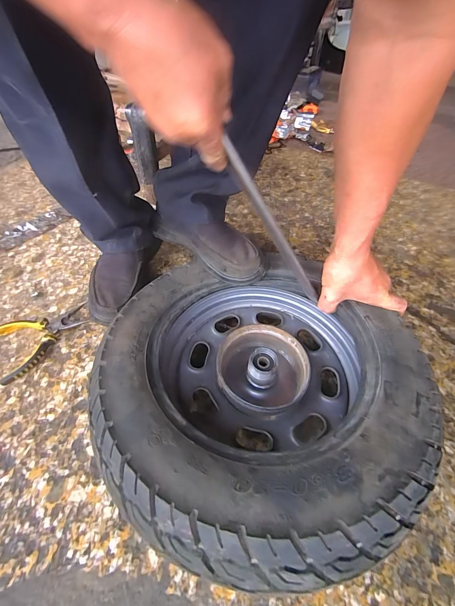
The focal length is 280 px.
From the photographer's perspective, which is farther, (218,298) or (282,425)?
(218,298)

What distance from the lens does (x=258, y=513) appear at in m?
0.234

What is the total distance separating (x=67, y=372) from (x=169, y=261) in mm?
271

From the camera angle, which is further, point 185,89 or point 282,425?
point 282,425

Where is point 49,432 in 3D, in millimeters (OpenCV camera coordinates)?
(-240, 169, 406)

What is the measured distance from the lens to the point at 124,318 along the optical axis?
0.380 meters

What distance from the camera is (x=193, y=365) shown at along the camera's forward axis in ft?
1.292

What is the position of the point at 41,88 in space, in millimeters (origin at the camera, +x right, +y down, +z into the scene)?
(-186, -216, 254)

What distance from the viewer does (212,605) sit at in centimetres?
32.2

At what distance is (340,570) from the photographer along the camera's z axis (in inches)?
8.90

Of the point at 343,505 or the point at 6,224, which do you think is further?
the point at 6,224

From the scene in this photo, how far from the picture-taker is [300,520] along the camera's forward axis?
0.231 m

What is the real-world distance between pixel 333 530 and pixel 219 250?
0.335 meters

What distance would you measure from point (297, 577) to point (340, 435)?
107 mm

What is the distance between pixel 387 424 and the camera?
0.909ft

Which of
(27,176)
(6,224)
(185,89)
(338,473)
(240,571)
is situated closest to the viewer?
(185,89)

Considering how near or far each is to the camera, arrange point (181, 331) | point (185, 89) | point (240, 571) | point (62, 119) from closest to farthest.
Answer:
1. point (185, 89)
2. point (240, 571)
3. point (62, 119)
4. point (181, 331)

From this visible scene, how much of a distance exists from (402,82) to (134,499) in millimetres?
406

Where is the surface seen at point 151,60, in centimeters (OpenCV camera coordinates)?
(-5.1, -16.4, 16.8)

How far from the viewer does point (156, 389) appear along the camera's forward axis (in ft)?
1.053

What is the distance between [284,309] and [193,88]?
13.85 inches

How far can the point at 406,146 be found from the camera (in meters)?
0.256

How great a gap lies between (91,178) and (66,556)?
0.433 m
